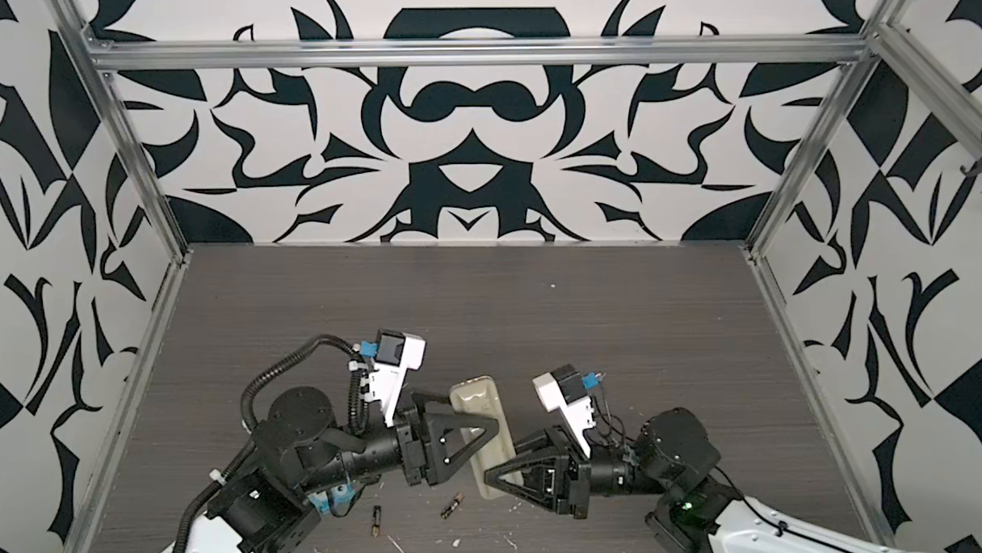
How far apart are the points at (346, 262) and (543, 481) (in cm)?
70.4
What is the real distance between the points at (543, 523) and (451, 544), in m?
0.138
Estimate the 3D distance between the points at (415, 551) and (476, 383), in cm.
34.9
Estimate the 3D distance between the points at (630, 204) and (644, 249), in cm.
10.6
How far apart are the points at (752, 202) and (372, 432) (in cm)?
95.5
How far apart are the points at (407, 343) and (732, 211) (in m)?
0.884
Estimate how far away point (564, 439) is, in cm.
65.7
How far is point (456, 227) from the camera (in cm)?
124.3
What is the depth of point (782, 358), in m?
1.071
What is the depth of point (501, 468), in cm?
63.9
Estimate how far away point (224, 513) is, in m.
0.543
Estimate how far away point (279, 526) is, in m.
0.545
